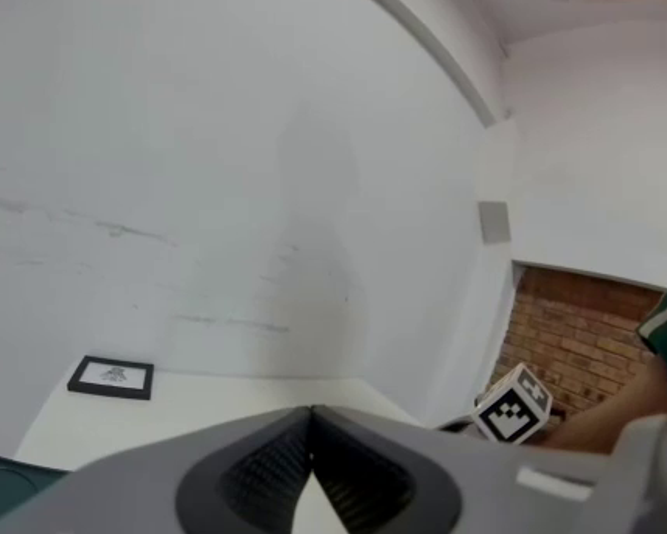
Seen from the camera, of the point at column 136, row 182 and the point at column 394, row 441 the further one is the point at column 136, row 182.
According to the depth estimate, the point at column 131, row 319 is 14.5 inches from the camera.
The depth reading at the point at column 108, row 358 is 13.1 inches.
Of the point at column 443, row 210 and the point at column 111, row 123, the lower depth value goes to the point at column 111, row 123.
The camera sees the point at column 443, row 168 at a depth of 36.3 inches.
